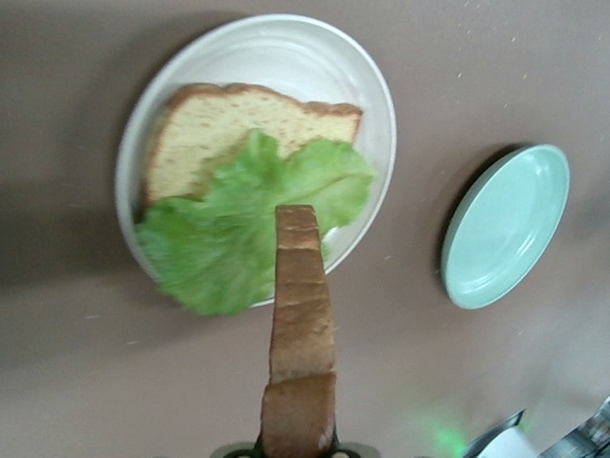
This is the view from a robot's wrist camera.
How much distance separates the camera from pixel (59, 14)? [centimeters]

23.2 centimetres

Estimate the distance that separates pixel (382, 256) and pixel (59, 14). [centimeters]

31.4 centimetres

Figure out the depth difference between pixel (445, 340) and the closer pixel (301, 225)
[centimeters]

39.5 centimetres

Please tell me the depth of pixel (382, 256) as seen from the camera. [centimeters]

44.6 centimetres

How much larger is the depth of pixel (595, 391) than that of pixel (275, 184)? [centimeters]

92.6 centimetres

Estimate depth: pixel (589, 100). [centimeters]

52.5 centimetres

